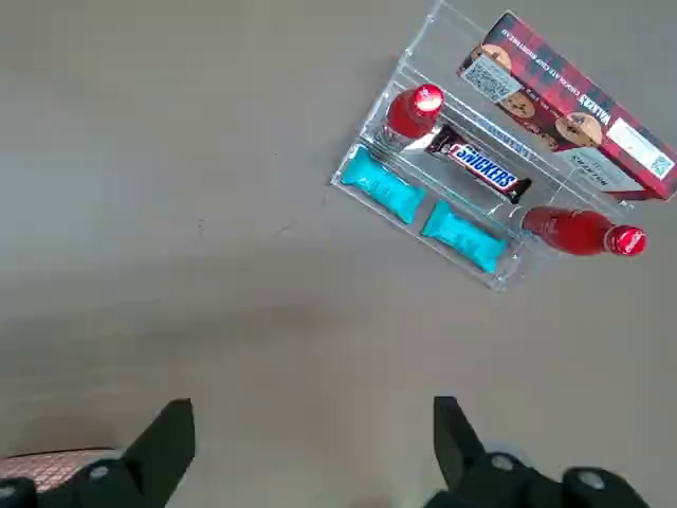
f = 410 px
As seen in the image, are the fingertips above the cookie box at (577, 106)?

No

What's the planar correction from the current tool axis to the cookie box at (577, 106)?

23.1 cm right, then 16.8 cm up

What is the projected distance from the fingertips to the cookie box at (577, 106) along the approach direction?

Approximately 24.9 cm

